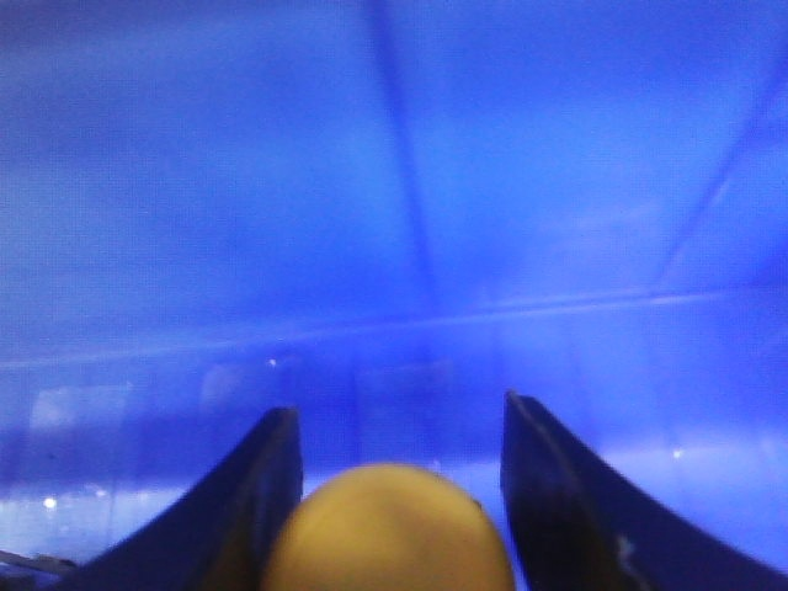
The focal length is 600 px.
Sighting down the gripper, is the blue box at (394, 186) within 3 centimetres of that line? True or false? -> false
what's the forward distance to the blue box at (394, 186) from the fingertips along the approach axis
Give it in centimeters. Round it. -> That'd be 3 centimetres.
Depth reading at the yellow button at (388, 531) (centimeters)? Round it. -> Around 9 centimetres.
